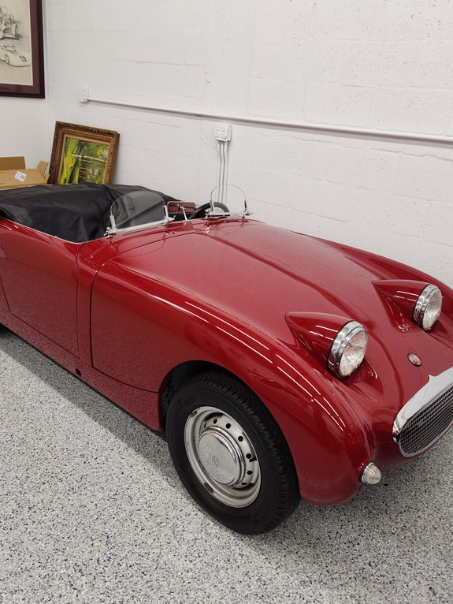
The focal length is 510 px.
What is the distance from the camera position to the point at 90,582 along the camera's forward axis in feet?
4.95

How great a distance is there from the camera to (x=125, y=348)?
72.5 inches

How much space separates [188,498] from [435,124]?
2007mm

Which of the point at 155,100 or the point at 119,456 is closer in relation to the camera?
the point at 119,456

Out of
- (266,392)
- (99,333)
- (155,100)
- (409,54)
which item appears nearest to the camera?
(266,392)

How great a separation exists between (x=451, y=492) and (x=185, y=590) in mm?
1102

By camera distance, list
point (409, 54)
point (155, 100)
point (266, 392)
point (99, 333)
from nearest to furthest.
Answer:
point (266, 392), point (99, 333), point (409, 54), point (155, 100)

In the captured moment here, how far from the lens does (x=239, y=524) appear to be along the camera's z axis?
1.67 meters

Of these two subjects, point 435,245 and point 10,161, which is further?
point 10,161

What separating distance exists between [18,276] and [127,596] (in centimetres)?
142

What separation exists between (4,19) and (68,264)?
122 inches

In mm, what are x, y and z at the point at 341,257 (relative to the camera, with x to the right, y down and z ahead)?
(486, -189, 2175)

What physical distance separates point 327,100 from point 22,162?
9.16 feet

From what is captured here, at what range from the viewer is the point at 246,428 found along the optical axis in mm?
1527

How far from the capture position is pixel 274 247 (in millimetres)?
2100

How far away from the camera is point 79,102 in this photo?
4179 millimetres

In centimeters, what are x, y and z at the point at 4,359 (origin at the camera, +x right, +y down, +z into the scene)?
(-116, 30, 263)

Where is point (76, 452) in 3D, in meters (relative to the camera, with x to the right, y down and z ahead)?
(-0.60, 0.60, 2.03)

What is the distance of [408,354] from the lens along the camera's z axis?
1643 millimetres

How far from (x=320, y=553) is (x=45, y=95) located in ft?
13.9

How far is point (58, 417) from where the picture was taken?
2.23 m

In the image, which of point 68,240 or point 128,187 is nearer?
point 68,240

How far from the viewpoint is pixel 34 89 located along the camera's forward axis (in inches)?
170
